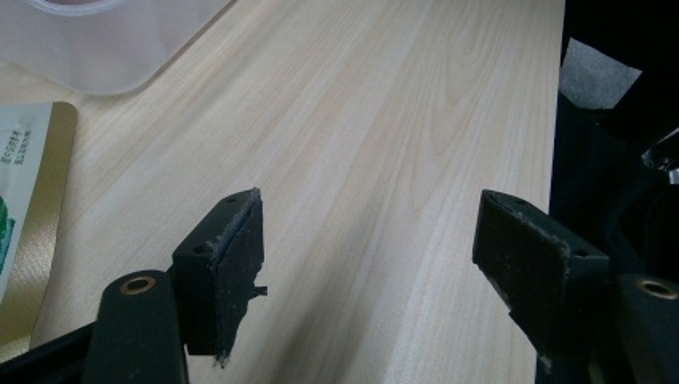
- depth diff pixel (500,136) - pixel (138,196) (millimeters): 64
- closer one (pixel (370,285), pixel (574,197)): pixel (370,285)
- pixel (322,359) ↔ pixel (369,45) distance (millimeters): 178
